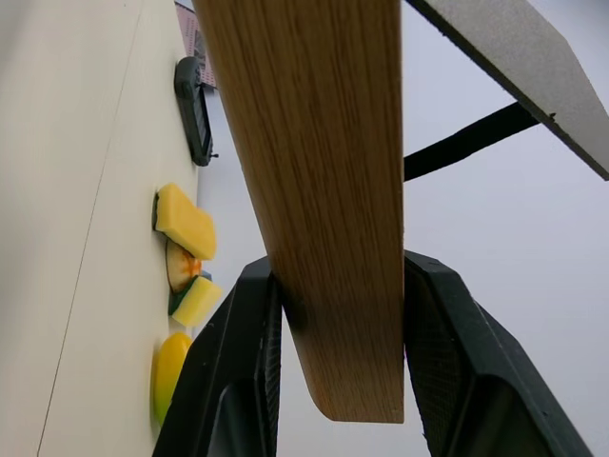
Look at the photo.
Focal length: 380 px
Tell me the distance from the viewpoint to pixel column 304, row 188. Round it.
It's 3 inches away.
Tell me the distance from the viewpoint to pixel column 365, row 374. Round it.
It's 4 inches away.
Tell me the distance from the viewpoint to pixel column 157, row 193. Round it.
It's 18 inches away.
